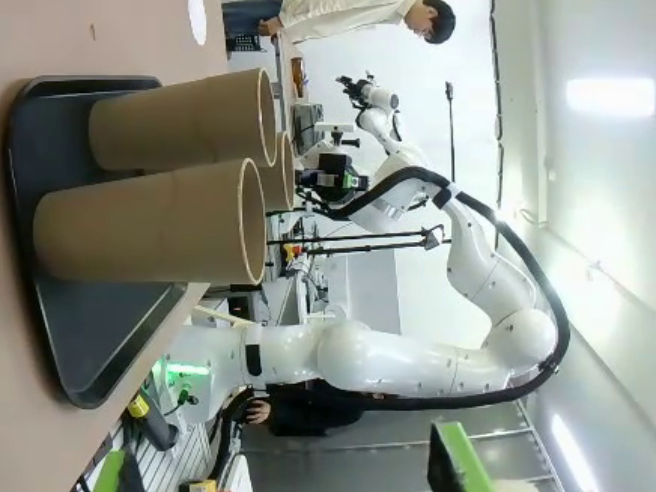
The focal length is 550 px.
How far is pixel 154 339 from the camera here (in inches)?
21.60

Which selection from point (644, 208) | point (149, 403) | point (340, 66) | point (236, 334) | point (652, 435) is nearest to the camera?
point (149, 403)

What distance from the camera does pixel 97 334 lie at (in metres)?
0.430

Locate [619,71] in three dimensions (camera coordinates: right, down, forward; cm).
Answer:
(170.3, -100.3, 275.4)

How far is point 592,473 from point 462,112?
272.9 centimetres

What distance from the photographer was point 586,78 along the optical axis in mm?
3190

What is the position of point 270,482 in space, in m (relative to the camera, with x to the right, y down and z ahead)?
(-0.353, 1.503, 3.236)

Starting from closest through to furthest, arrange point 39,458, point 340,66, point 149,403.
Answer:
point 39,458 < point 149,403 < point 340,66

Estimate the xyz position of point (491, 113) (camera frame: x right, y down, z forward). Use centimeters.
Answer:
(127.9, -102.5, 404.4)

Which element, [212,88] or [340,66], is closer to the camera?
[212,88]

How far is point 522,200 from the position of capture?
436.1cm

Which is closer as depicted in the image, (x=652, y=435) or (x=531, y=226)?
(x=652, y=435)

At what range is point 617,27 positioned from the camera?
2707 millimetres

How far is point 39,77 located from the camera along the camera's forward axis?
0.331 metres

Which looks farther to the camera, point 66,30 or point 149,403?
point 149,403

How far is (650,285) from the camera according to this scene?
2.522 meters

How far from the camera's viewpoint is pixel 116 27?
0.504 metres

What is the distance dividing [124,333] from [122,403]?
0.068 metres

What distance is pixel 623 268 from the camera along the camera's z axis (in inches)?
110.61

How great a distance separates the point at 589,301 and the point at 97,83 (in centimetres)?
339.8

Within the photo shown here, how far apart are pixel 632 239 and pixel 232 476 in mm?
2537

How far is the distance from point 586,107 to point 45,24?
352.0 cm

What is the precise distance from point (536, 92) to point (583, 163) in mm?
999
